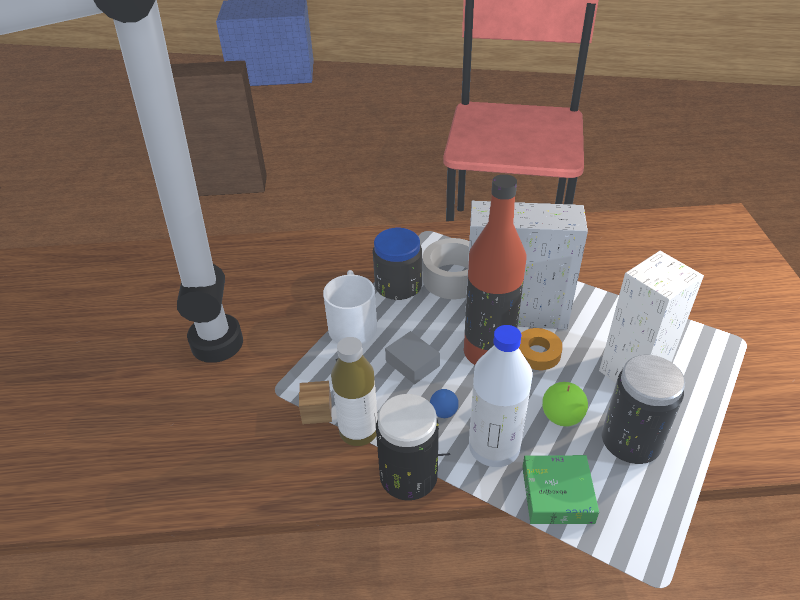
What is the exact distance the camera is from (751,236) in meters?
1.21

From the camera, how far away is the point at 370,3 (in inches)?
139.23

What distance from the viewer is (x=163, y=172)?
2.640ft

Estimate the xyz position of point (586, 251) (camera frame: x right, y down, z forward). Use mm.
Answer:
(330, -86, 1187)

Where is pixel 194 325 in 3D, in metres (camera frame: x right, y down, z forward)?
(-0.314, 0.039, 1.025)

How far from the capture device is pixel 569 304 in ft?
3.31

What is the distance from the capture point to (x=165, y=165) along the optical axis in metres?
0.80

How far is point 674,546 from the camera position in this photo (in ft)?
2.57

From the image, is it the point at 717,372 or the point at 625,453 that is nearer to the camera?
the point at 625,453

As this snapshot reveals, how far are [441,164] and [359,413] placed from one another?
225.0 cm

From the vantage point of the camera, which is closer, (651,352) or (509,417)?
(509,417)

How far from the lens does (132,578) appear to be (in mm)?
1621

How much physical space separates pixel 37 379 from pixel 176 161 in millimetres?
442

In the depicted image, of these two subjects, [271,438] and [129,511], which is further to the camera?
[271,438]

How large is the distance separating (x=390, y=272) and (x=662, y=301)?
41.4 cm

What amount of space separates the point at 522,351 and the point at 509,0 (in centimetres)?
154.7

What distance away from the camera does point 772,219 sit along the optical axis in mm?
2607

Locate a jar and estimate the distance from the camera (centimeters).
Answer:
(407, 446), 75.7 centimeters
